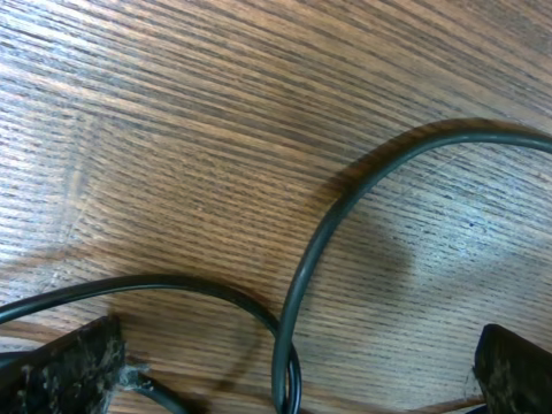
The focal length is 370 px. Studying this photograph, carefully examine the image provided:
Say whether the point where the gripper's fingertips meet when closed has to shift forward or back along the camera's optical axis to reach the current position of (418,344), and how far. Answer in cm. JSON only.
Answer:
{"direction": "forward", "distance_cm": 2.1}

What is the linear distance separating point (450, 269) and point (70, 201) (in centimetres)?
10.3

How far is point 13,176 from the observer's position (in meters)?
0.084

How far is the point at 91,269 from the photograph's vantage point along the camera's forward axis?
94mm

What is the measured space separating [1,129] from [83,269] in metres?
0.035

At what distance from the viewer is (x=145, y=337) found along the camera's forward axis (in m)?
0.102

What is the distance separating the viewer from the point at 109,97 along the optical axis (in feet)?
0.267

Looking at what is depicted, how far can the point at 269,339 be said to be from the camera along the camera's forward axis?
108mm

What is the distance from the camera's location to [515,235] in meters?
0.107

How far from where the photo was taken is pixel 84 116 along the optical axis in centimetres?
8.2

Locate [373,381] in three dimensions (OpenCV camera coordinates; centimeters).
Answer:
(3.2, 5.7, 11.9)

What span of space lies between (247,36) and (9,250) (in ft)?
0.239

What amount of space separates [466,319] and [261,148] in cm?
8.6

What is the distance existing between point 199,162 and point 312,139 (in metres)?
0.027

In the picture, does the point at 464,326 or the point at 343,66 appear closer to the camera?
the point at 343,66

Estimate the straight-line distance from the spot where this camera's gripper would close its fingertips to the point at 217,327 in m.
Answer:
0.024

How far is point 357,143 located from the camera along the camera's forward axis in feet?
0.299

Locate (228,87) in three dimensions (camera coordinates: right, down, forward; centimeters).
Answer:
(-1.0, -2.6, 8.3)

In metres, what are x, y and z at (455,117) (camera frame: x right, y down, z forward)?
(0.046, -0.023, 0.092)

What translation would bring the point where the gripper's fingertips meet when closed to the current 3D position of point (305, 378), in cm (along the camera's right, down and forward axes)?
(0.3, 1.9, 2.0)

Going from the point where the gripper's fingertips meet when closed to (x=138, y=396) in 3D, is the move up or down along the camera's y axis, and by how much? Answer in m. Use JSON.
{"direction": "down", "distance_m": 0.020}

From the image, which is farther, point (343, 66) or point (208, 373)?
point (208, 373)

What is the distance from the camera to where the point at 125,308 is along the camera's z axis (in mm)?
99

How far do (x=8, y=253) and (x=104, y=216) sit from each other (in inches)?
0.91

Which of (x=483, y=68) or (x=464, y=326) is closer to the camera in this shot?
(x=483, y=68)
